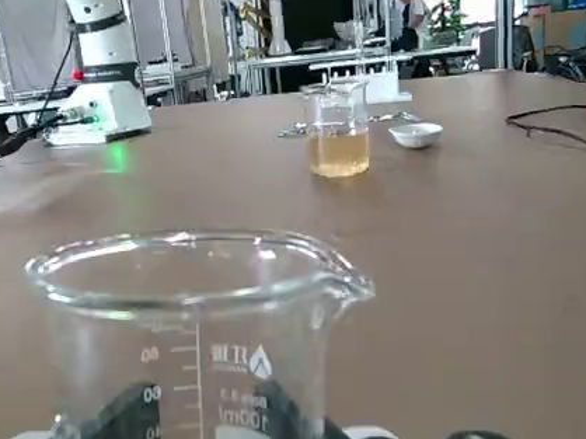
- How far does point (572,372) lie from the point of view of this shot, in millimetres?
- 249 mm
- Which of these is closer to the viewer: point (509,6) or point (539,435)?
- Point (539,435)
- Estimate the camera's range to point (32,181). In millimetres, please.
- 748 mm
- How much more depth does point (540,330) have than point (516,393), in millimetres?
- 46 mm
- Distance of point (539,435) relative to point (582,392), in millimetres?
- 36 mm
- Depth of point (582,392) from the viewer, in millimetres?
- 235 mm
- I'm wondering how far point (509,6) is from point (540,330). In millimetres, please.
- 1580 mm
